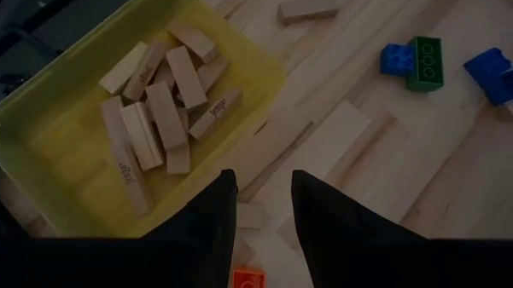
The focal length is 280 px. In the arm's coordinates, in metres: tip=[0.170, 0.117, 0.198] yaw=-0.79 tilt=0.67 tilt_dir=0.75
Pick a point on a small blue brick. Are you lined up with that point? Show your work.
Small blue brick: pixel (398, 54)
Spot straight below the gripper: (247, 212)
Offset right in the image ≈ 0.185 m
Offset up in the image ≈ 0.185 m
Image right, in the arm's axes = (cos(yaw), sin(yaw)) = (cos(-0.79), sin(-0.79)) = (0.704, -0.710)
Image up, in the arm's axes = (-sin(yaw), cos(yaw)) = (0.710, 0.704)
Move = offset right * image right + offset up * image up = 0.185 * (0.704, -0.710) + 0.185 * (0.710, 0.704) = (0.262, -0.001) m
Target = tip + move = (0.170, 0.117) + (0.262, -0.001) = (0.432, 0.116) m
Length of the move = sqrt(0.262^2 + (-0.001)^2) = 0.262 m
Lined up (within 0.02 m)? 0.262 >= 0.02, so no
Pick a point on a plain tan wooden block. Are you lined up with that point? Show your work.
Plain tan wooden block: pixel (113, 80)
Spot straight below the gripper: (247, 212)
Offset right in the image ≈ -0.157 m
Offset up in the image ≈ 0.148 m
Image right, in the arm's axes = (cos(yaw), sin(yaw)) = (cos(-0.79), sin(-0.79)) = (0.704, -0.710)
Image up, in the arm's axes = (-sin(yaw), cos(yaw)) = (0.710, 0.704)
Move = offset right * image right + offset up * image up = -0.157 * (0.704, -0.710) + 0.148 * (0.710, 0.704) = (-0.005, 0.216) m
Target = tip + move = (0.170, 0.117) + (-0.005, 0.216) = (0.165, 0.333) m
Length of the move = sqrt((-0.005)^2 + 0.216^2) = 0.216 m
Lined up (within 0.02 m)? 0.216 >= 0.02, so no
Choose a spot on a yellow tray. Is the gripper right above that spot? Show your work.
Yellow tray: pixel (41, 134)
Spot straight below the gripper: (247, 212)
Offset right in the image ≈ -0.240 m
Offset up in the image ≈ 0.087 m
Image right, in the arm's axes = (cos(yaw), sin(yaw)) = (cos(-0.79), sin(-0.79)) = (0.704, -0.710)
Image up, in the arm's axes = (-sin(yaw), cos(yaw)) = (0.710, 0.704)
Move = offset right * image right + offset up * image up = -0.240 * (0.704, -0.710) + 0.087 * (0.710, 0.704) = (-0.107, 0.232) m
Target = tip + move = (0.170, 0.117) + (-0.107, 0.232) = (0.063, 0.349) m
Length of the move = sqrt((-0.107)^2 + 0.232^2) = 0.255 m
Lined up (within 0.02 m)? 0.255 >= 0.02, so no
